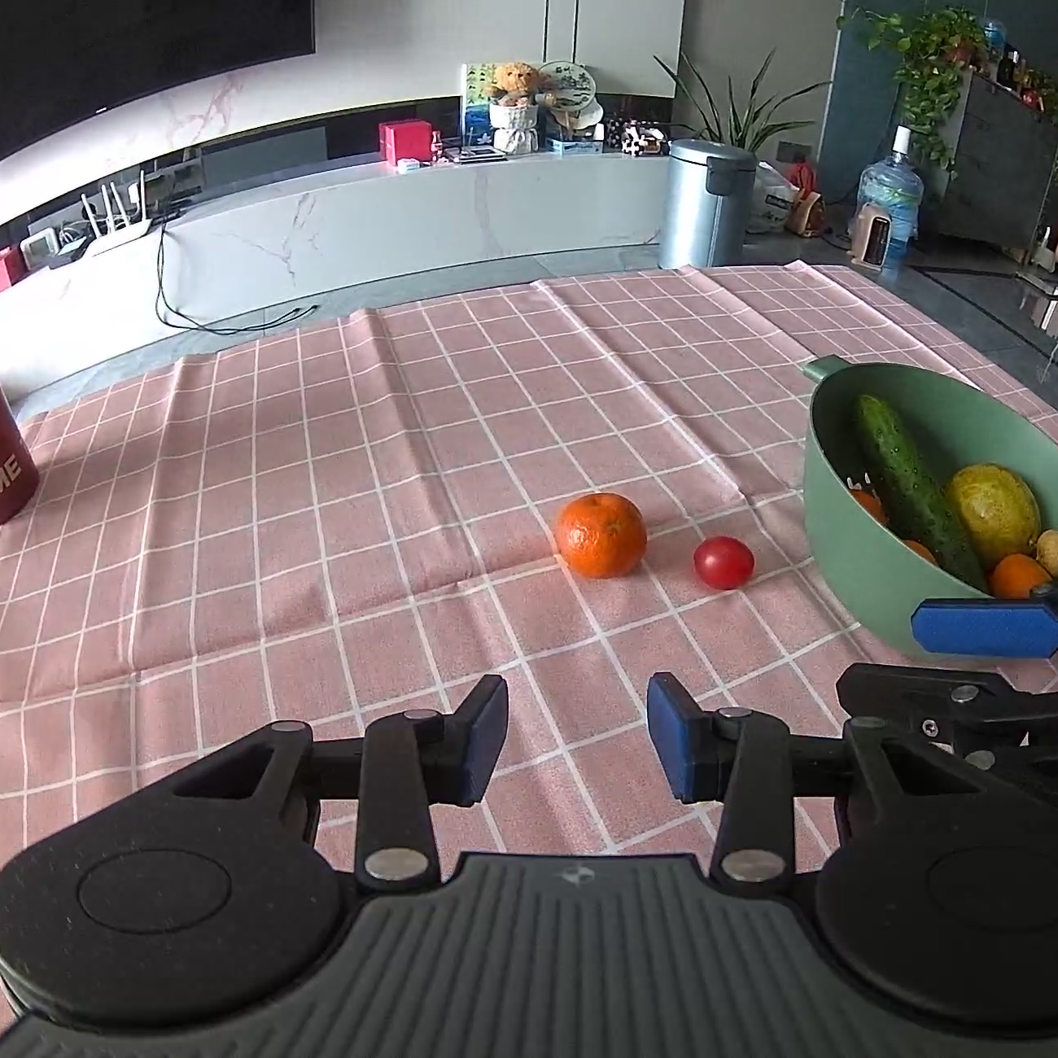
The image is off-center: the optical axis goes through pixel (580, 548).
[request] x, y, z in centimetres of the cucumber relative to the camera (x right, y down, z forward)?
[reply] [18.2, -1.7, 28.5]
